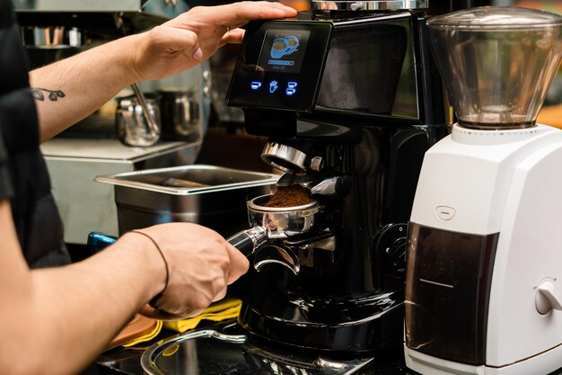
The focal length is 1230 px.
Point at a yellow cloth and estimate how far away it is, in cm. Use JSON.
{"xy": [208, 315], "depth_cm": 157.9}
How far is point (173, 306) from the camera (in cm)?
124.9
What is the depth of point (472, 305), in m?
1.31
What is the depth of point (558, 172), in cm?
132.5
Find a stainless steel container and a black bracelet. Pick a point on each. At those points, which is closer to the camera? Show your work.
Stainless steel container: pixel (187, 197), depth ≈ 159.9 cm
Black bracelet: pixel (165, 263), depth ≈ 121.9 cm
Depths: 121.9 < 159.9
Closer: black bracelet
